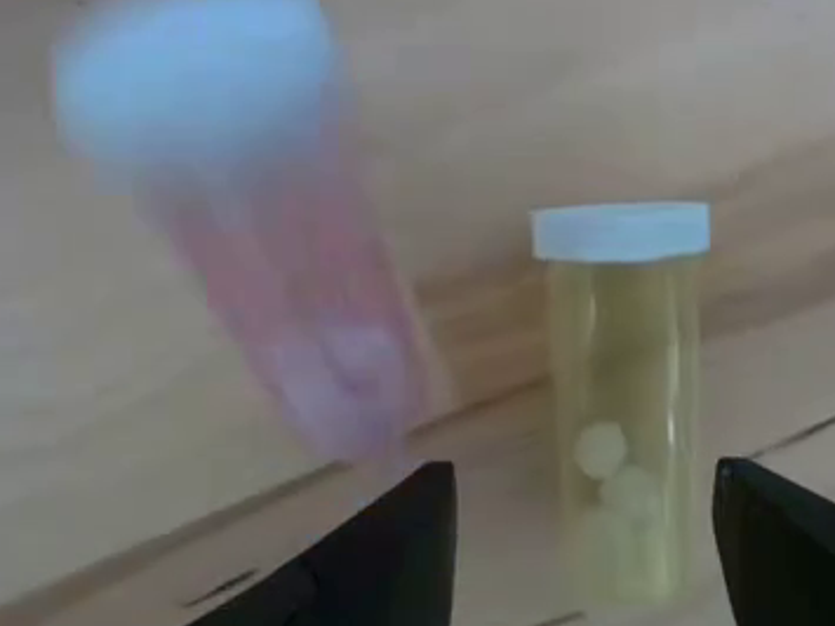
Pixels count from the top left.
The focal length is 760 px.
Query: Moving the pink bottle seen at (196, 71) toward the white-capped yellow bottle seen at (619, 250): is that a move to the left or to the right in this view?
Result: right
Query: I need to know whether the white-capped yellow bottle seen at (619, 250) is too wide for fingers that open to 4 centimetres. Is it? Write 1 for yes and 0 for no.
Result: 0
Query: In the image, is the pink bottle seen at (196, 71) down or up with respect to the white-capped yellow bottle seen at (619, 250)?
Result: up
